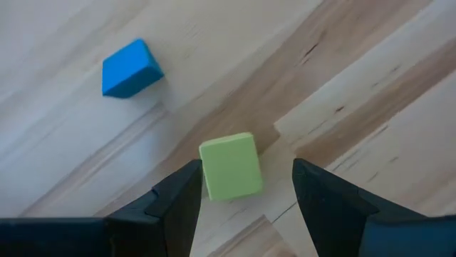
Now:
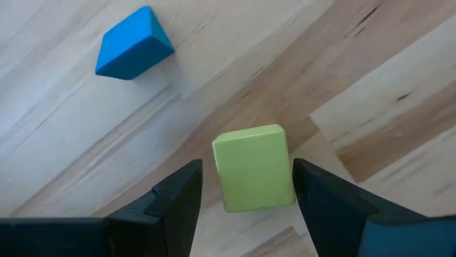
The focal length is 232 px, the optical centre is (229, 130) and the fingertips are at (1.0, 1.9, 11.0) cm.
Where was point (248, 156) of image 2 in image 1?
[228, 156]
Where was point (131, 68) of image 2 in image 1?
[130, 89]
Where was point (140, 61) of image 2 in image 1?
[138, 84]
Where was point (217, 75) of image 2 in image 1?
[200, 93]
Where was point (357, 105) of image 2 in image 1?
[308, 115]
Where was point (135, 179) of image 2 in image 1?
[131, 183]
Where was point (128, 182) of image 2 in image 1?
[124, 185]
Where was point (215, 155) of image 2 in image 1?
[201, 156]
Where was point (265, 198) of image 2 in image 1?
[241, 188]
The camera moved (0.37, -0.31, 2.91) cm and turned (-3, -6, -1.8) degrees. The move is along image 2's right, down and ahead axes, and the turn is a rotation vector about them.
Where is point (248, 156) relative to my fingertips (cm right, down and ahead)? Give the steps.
Match in image 1: (228, 156)
Lens distortion: small
With the camera's turn undone = (228, 156) rotated by (3, 6, 1.8) degrees = (252, 144)
Shift in y = 144 - 156 = -12 px
Pixels from centre = 144 - 130 = 14 px
Depth = (focal length · move down - pixels from centre · move ahead) / shift = (232 · (-0.31) - 14 · 2.91) / (-12) = (-71.92 - 40.74) / (-12) = -112.66 / (-12) = 9.4 cm
Right of the camera = (x - centre x) · depth / focal length = (248 - 229) · 9.4 / 232 = 0.8 cm
Down from the camera = (y - centre y) · depth / focal length = (156 - 130) · 9.4 / 232 = 1.1 cm
Offset = (right, down, depth) - fingertips = (0.8, 1.1, 9.4) - (1.0, 1.9, 11.0) = (-0.2, -0.8, -1.6) cm
If I closed now, would that point be between the fingertips? maybe
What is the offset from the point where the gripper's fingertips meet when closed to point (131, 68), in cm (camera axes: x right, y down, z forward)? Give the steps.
Match in image 1: (130, 89)
Lens distortion: small
With the camera's turn undone = (130, 89) rotated by (3, 6, 1.8) degrees = (158, 75)
Shift in x = 158 - 131 = 27 px
Pixels from centre = 158 - 229 = -71 px
Depth = (focal length · move right - pixels from centre · move ahead) / shift = (232 · 0.37 - (-71) · 2.91) / 27 = (85.84 - (-206.61)) / 27 = 292.45 / 27 = 10.8 cm
Right of the camera = (x - centre x) · depth / focal length = (131 - 229) · 10.8 / 232 = -4.6 cm
Down from the camera = (y - centre y) · depth / focal length = (68 - 130) · 10.8 / 232 = -2.9 cm
Offset = (right, down, depth) - fingertips = (-4.6, -2.9, 10.8) - (1.0, 1.9, 11.0) = (-5.6, -4.8, -0.2) cm
If I closed now, would that point be between the fingertips? no
